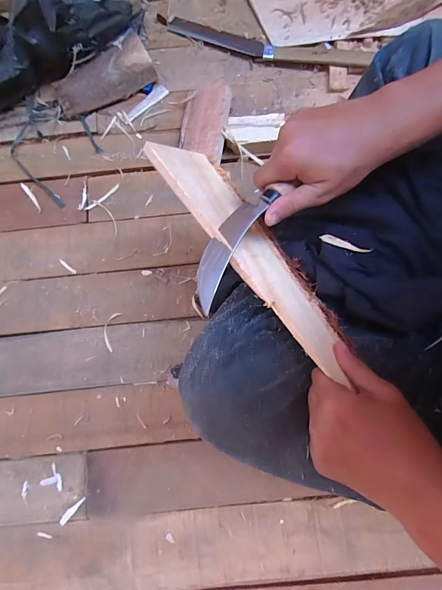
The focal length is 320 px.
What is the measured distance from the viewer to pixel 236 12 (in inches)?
23.78

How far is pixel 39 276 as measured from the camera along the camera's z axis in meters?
0.54

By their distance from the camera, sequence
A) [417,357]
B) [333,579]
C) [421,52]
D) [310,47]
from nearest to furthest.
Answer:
[417,357], [421,52], [333,579], [310,47]

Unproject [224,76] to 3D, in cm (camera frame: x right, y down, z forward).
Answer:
(0.6, -39.6, 58.9)

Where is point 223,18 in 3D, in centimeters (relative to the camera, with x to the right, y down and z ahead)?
(0.4, -51.3, 60.3)

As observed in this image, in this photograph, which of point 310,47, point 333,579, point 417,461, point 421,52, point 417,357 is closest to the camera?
point 417,461

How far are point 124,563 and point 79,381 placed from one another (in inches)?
10.47

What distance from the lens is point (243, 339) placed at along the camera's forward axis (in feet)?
0.94

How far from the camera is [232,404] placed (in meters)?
0.27

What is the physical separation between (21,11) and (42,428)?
24.94 inches

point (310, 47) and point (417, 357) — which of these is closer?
point (417, 357)

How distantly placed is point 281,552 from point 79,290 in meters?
0.50

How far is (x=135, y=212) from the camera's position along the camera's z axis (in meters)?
0.55

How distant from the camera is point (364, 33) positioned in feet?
1.87

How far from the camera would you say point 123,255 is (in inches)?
21.29

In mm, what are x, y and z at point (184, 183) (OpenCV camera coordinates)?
(-34, -105, 306)

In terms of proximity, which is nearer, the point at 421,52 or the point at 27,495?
the point at 421,52

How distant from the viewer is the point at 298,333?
27.4 cm

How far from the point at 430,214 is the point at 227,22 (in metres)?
0.54

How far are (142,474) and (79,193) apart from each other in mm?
464

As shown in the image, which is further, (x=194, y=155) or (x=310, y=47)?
(x=310, y=47)

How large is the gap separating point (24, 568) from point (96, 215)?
0.54 meters

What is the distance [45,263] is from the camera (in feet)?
1.78
